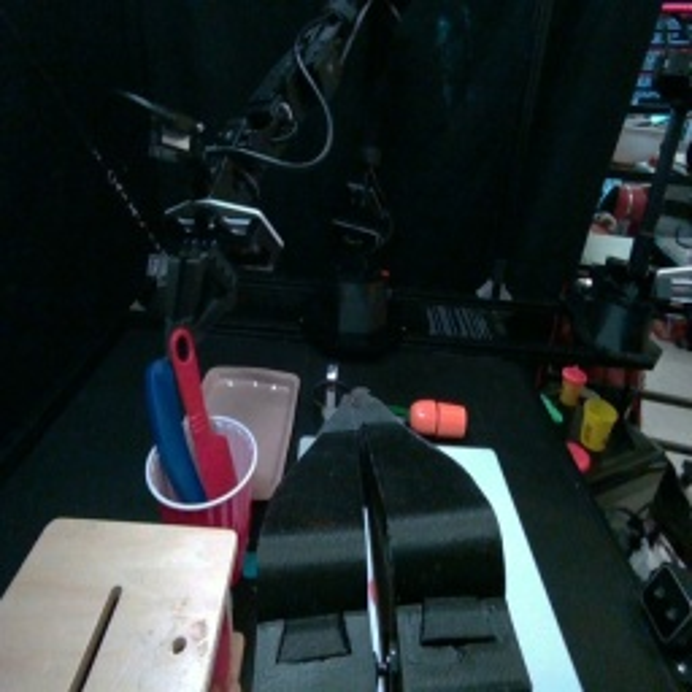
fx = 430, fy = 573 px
Q: Find the real distance, not the image one, between the cup at column 206, row 523 and pixel column 120, row 190.
A: 60.2 cm
Q: Looking at this photo, is the cup at column 206, row 523 or pixel column 60, row 195 farther from where the picture was taken?
A: pixel column 60, row 195
Q: Please tell me the depth of pixel column 114, row 671 as seen from the camera.
A: 25.9 cm
Q: Give me the direct distance from pixel column 114, row 671 to pixel column 206, row 631.
A: 5.5 cm
Q: I wonder if pixel column 206, row 631 is further away from the camera than pixel column 444, row 150.
A: nope
Q: Which one's nearer, pixel column 55, row 512 or pixel column 131, row 214?
A: pixel column 55, row 512
Q: How far is pixel column 120, row 190 from me, looking through this camera?
A: 76.5 cm
Q: Quick check: how far is pixel column 55, row 512 from pixel column 444, row 150?
A: 81.2 cm
